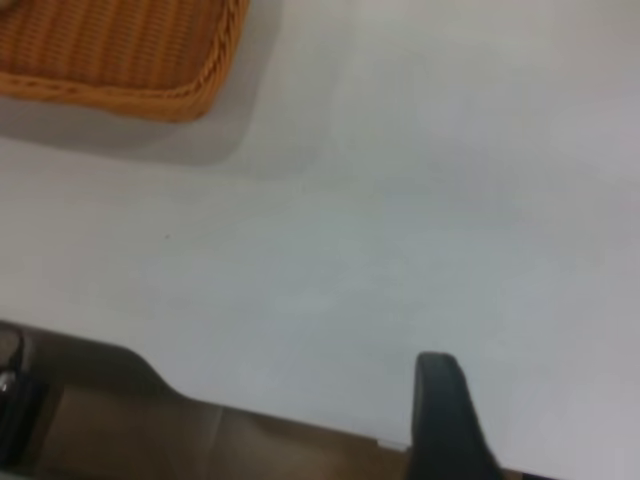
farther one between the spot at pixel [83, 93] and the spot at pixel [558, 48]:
the spot at pixel [558, 48]
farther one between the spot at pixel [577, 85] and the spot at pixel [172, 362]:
the spot at pixel [577, 85]
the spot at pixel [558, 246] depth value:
0.467 m
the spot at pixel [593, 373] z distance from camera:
0.440 m
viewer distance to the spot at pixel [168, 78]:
0.482 m
